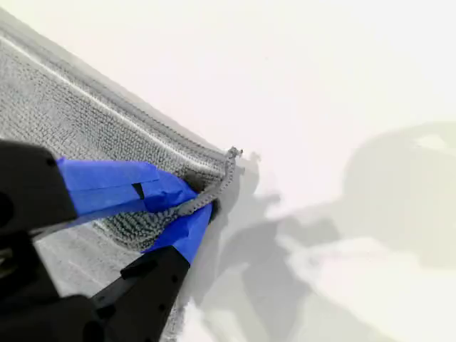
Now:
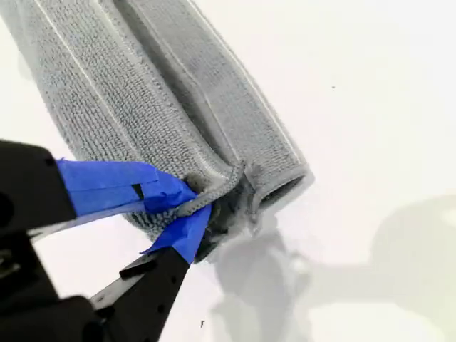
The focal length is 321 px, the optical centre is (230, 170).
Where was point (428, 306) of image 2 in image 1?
out of view
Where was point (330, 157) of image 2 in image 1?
out of view
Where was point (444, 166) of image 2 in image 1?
out of view
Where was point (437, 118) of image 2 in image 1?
out of view
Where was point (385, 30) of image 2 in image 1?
out of view
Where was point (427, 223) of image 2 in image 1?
out of view
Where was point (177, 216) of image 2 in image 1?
moved
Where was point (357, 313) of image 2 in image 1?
out of view
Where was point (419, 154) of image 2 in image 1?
out of view
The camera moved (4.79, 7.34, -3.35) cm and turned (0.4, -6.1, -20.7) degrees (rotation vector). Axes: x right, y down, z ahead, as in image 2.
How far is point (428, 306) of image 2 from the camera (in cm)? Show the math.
Same point in image 1: out of view, so can't triangulate
Estimated depth: about 13.8 cm
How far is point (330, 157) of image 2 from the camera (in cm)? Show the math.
Same point in image 1: out of view, so can't triangulate
Estimated depth: about 15.5 cm
